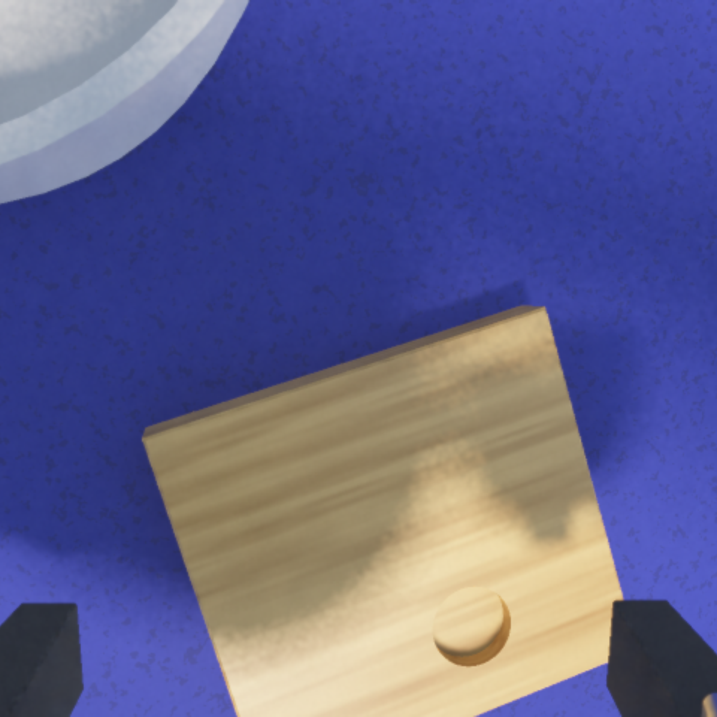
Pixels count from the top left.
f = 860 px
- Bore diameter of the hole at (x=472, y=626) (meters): 0.014 m
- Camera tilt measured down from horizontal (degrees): 78 deg
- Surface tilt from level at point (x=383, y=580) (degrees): 0 deg
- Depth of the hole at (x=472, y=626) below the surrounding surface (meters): 0.004 m
